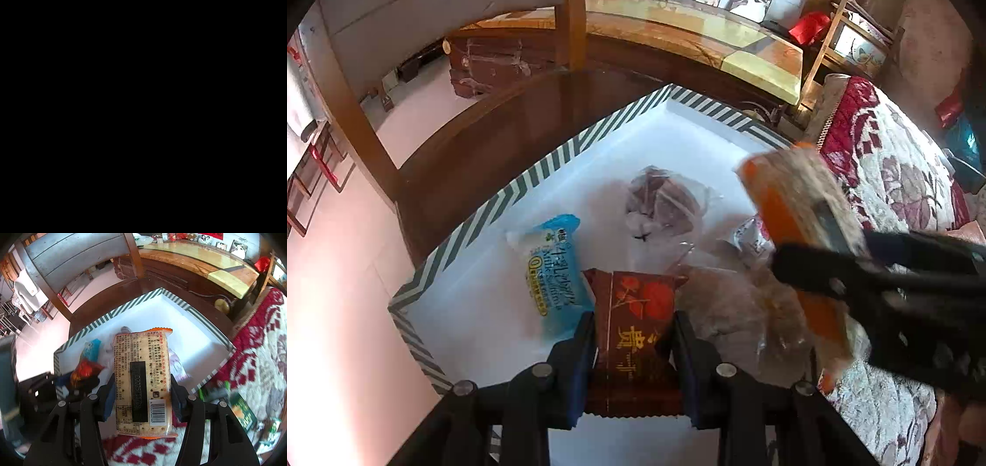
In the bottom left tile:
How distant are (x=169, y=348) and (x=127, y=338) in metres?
0.110

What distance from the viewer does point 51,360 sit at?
876 mm

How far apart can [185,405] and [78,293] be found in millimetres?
1890

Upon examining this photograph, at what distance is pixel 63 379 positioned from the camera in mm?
136

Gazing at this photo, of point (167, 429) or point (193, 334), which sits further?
point (193, 334)

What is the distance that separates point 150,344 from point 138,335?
0.017m

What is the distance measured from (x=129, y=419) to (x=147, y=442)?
11.4 centimetres

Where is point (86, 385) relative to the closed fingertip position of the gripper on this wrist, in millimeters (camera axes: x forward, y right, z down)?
(5, -78, 12)

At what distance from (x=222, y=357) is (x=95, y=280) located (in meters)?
1.930

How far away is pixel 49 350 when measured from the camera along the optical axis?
3.113 feet

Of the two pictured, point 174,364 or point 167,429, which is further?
point 174,364

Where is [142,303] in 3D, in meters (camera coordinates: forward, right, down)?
(0.255, 0.001, -0.115)

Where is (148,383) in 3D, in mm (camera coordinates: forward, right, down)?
(97, 6, 30)

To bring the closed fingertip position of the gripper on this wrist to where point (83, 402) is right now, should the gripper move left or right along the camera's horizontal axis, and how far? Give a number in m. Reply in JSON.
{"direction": "left", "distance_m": 0.045}

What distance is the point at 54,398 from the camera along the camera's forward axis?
0.127 m

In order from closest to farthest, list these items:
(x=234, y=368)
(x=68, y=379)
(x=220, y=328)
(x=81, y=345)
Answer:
(x=68, y=379), (x=234, y=368), (x=220, y=328), (x=81, y=345)

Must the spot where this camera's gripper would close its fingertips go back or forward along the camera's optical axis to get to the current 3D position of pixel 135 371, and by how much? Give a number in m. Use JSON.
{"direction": "back", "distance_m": 0.027}

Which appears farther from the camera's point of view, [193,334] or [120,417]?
[193,334]

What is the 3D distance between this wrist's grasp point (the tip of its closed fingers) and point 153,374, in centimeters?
3.5

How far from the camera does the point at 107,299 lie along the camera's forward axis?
1.080ft

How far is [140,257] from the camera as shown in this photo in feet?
1.866

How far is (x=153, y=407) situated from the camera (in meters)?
0.089

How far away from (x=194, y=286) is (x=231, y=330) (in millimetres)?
372

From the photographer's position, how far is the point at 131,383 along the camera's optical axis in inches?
3.89

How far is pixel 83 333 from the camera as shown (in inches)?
9.09

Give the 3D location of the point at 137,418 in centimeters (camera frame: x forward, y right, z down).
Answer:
(8.8, -0.5, 6.2)

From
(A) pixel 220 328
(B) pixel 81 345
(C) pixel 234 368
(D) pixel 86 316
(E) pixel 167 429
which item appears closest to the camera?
(E) pixel 167 429
